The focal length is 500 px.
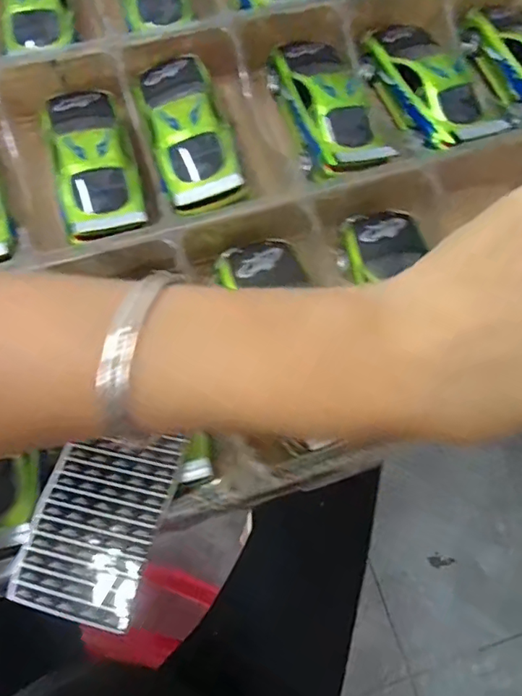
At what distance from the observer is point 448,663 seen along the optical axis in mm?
921

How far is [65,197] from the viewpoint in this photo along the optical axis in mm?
296

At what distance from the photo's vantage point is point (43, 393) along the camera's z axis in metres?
0.17

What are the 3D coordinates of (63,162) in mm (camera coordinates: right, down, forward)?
(-117, -110, 298)

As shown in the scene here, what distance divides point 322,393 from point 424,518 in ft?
3.11

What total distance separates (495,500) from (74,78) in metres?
1.02

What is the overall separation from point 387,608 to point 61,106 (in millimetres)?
996

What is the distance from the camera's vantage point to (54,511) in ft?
0.75

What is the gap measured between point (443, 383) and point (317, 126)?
9.42 inches

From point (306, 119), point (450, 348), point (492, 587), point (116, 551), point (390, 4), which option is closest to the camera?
point (450, 348)

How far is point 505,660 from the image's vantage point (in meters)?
0.91

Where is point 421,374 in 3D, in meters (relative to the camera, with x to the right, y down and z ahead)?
(0.047, 0.008, 0.147)

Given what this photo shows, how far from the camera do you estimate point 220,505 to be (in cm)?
23.9

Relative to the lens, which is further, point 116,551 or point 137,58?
point 137,58

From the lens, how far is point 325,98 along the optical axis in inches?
12.82

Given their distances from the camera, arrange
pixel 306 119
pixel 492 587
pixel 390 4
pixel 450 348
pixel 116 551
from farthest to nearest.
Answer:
1. pixel 492 587
2. pixel 390 4
3. pixel 306 119
4. pixel 116 551
5. pixel 450 348

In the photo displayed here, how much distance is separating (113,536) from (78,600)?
0.03 m

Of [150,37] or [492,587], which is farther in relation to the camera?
[492,587]

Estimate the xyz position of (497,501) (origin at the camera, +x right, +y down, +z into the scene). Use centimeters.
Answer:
(47.8, 31.0, 101.0)

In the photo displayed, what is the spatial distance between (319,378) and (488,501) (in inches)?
39.34

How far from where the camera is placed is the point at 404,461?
100.8 centimetres

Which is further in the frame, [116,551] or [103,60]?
[103,60]

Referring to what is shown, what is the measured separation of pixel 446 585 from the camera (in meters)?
0.96
